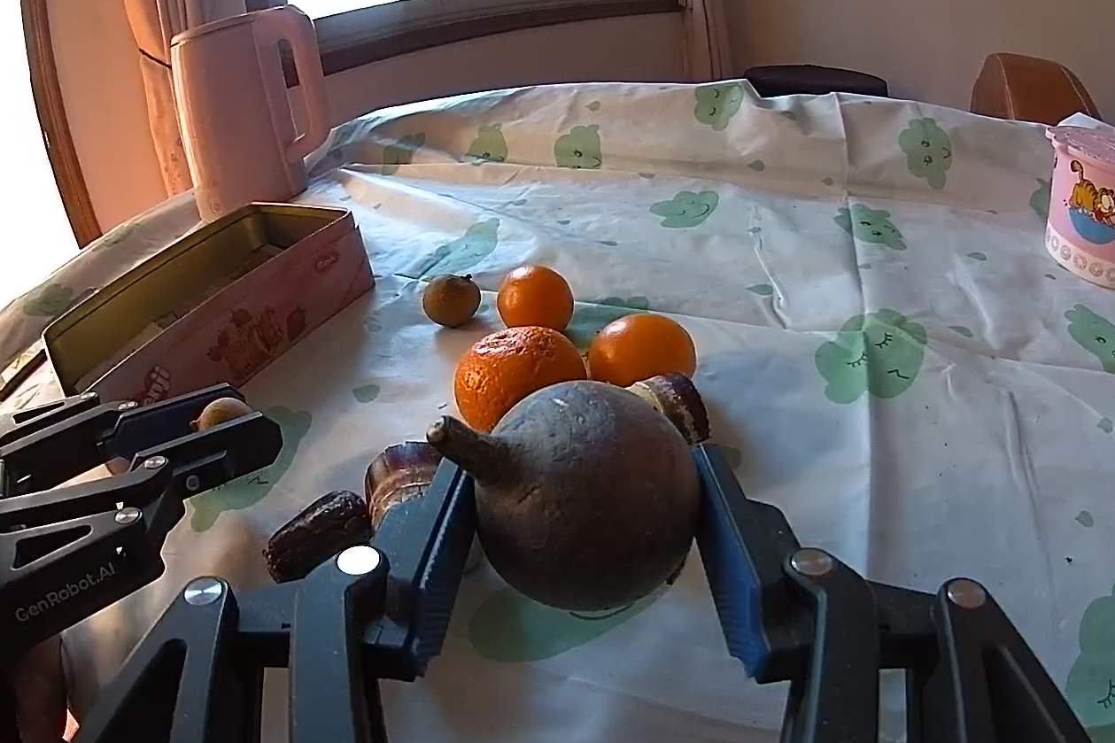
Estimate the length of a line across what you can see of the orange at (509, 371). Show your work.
Real size ~ 4.4 cm
Edge pixels: (455, 401), (568, 340)
Apparent size = sqrt((568 - 455)**2 + (401 - 340)**2) = 128 px
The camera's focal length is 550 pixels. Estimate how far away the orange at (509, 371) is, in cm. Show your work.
Distance = focal length * real size / apparent size = 550 * 4.4 / 128 = 18.9 cm
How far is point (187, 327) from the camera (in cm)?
21.0
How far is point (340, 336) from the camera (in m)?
0.27
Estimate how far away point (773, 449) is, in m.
0.17
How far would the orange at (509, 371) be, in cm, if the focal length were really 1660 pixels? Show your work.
Distance = focal length * real size / apparent size = 1660 * 4.4 / 128 = 57.1 cm
